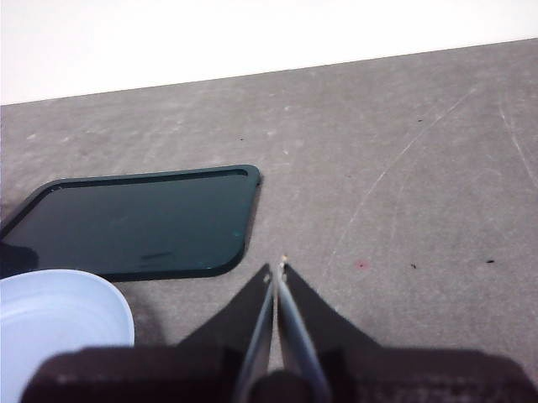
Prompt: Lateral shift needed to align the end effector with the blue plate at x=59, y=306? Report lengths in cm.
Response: left 16.7

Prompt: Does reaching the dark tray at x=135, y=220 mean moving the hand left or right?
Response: left

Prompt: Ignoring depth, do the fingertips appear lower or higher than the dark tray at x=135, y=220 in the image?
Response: lower

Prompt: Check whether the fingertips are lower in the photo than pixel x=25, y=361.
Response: no

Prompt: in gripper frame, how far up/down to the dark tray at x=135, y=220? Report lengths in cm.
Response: down 7.9

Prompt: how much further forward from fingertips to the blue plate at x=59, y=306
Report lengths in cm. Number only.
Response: 14.0

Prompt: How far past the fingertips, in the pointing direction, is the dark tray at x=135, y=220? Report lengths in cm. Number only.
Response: 23.3

